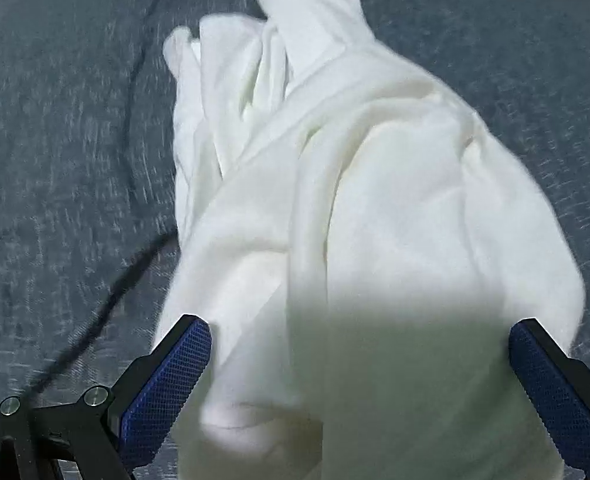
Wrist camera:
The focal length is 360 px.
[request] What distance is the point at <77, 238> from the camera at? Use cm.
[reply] 19.2 centimeters
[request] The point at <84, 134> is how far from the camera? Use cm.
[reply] 22.1 centimeters
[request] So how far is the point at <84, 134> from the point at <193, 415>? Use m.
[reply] 0.210 meters
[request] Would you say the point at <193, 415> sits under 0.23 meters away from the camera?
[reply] yes
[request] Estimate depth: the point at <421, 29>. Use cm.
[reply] 27.0 centimeters
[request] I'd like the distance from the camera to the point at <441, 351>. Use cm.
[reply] 9.3 centimeters
